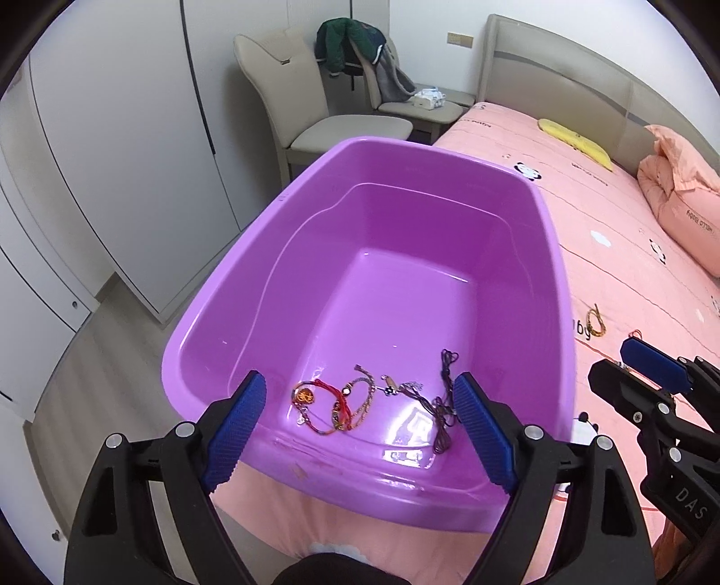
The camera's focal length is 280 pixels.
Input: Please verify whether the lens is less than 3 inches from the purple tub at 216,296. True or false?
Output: false
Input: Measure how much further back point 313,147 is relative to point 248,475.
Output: About 22 inches.
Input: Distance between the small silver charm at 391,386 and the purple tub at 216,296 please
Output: It's about 9 inches.
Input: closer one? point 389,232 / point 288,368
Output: That's point 288,368.
